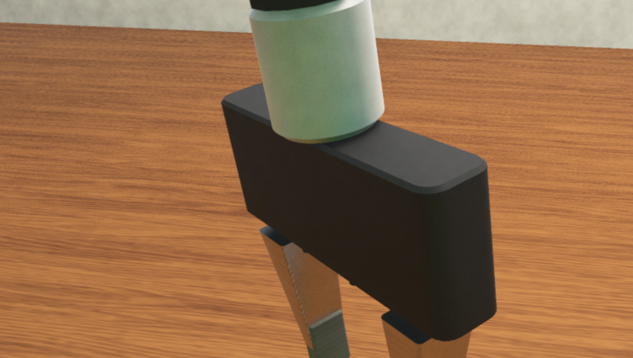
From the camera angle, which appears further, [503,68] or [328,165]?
[503,68]

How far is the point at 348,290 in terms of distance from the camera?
1034 millimetres

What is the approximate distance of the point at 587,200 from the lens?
1.302 meters

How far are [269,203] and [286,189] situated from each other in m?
0.023

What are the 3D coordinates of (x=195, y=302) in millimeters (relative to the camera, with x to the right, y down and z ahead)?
(-174, 178, 1007)

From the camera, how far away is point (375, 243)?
0.775ft

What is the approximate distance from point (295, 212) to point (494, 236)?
953mm

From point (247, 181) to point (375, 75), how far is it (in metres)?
0.096

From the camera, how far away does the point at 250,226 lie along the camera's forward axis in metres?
1.210

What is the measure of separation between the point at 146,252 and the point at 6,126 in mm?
729

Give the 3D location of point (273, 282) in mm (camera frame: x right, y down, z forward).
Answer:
(-65, 156, 1054)

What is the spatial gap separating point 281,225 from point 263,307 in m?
0.716

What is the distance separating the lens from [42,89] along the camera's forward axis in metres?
1.902

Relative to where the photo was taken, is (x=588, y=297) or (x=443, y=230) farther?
(x=588, y=297)

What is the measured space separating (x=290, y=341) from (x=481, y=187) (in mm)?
751

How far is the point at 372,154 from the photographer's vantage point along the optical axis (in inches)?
9.03

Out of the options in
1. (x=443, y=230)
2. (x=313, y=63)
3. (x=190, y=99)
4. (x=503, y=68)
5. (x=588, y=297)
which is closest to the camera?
(x=443, y=230)

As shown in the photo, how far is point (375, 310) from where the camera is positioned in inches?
38.94

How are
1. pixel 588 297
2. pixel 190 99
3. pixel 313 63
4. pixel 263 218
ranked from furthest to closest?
pixel 190 99 > pixel 588 297 > pixel 263 218 > pixel 313 63

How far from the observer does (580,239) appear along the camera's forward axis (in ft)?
3.845

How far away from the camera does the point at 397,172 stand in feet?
0.704

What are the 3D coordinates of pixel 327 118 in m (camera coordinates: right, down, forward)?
(0.004, -0.020, 0.238)
